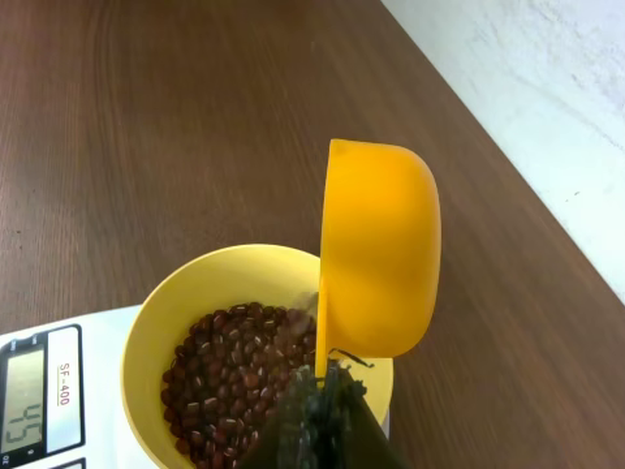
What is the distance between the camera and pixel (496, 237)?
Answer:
0.387 m
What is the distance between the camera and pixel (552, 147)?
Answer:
0.415 m
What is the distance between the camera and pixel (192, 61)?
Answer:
0.473 m
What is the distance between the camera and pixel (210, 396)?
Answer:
0.209 m
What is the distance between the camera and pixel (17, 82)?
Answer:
0.399 m
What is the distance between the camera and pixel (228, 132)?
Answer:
0.410 m
